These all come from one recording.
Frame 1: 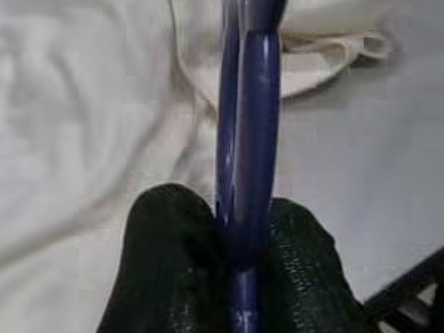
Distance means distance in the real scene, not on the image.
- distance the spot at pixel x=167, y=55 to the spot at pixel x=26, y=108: 7.1 cm
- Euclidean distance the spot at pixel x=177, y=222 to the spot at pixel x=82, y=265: 13.8 cm
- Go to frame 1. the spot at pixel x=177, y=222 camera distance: 7.4 cm
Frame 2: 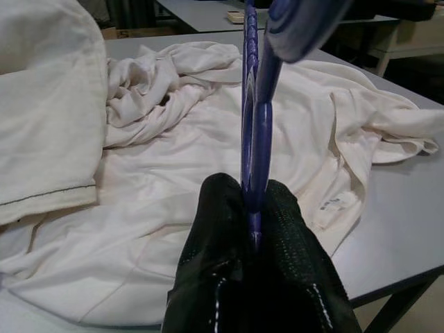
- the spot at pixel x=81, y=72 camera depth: 27.5 cm
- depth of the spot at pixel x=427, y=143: 30.5 cm
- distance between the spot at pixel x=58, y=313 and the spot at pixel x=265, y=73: 18.4 cm
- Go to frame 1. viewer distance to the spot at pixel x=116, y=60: 27.5 cm
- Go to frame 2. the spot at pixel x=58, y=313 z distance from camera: 16.5 cm
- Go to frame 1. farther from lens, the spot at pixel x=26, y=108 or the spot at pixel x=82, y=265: The spot at pixel x=26, y=108
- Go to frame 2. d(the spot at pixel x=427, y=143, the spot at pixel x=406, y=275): 17.6 cm
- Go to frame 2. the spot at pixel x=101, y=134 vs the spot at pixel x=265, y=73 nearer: The spot at pixel x=265, y=73
